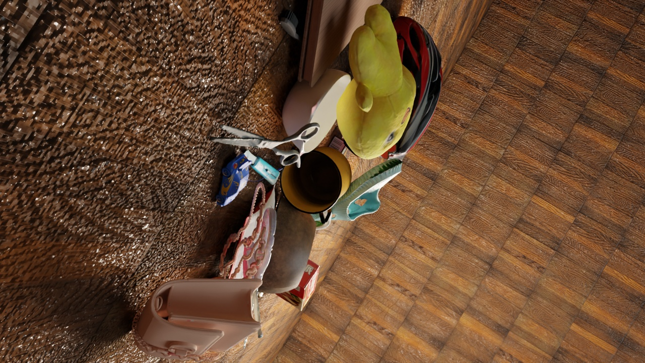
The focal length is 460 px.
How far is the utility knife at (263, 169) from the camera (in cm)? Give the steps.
Edges: (244, 153), (277, 179)
Actual size parallel to the image plane ≈ 5.6 cm
Apparent size = √((277 − 244)² + (179 − 153)²) = 42 px
Depth = focal length × actual size / apparent size = 460 × 5.6 / 42 = 61.3 cm
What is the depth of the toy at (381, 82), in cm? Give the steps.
Edges: (389, 12), (359, 157)
Actual size parallel to the image plane ≈ 18.0 cm
Apparent size = √((389 − 359)² + (157 − 12)²) = 148 px
Depth = focal length × actual size / apparent size = 460 × 18.0 / 148 = 55.9 cm
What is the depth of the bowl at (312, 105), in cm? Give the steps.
Edges: (333, 69), (303, 152)
Actual size parallel to the image plane ≈ 11.4 cm
Apparent size = √((333 − 303)² + (152 − 69)²) = 88 px
Depth = focal length × actual size / apparent size = 460 × 11.4 / 88 = 59.6 cm
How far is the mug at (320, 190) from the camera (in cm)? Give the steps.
Edges: (334, 149), (296, 209)
Actual size parallel to the image plane ≈ 11.8 cm
Apparent size = √((334 − 296)² + (209 − 149)²) = 71 px
Depth = focal length × actual size / apparent size = 460 × 11.8 / 71 = 76.5 cm
